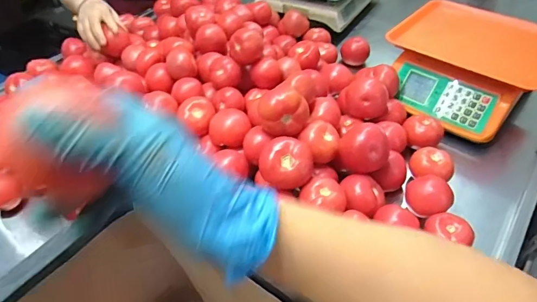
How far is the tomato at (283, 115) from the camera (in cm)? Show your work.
Opposite edges: (257, 111), (309, 111)
True size ≈ 8.5 cm
Size in pixels = 309 - 257 = 52 px
Focal length ≈ 380 px
Depth = focal length · true size / size in pixels = 380 · 8.5 / 52 = 62.1 cm
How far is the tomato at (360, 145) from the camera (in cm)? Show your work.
Opposite edges: (338, 149), (390, 149)
True size ≈ 8.5 cm
Size in pixels = 390 - 338 = 52 px
Depth = focal length · true size / size in pixels = 380 · 8.5 / 52 = 62.1 cm
